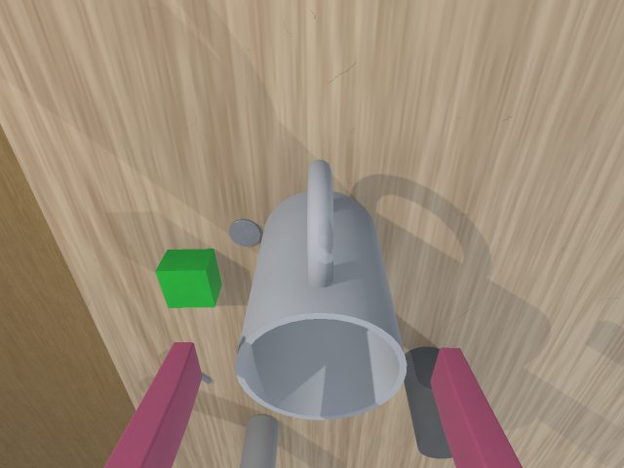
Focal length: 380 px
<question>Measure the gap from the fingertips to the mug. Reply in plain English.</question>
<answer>Approximately 0.07m.</answer>
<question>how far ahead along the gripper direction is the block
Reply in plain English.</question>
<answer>0.08m more.</answer>
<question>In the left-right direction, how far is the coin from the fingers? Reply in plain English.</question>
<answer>Should be 0.04m to the left.</answer>
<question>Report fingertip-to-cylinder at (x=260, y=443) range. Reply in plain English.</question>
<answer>Distance is 0.23m.</answer>
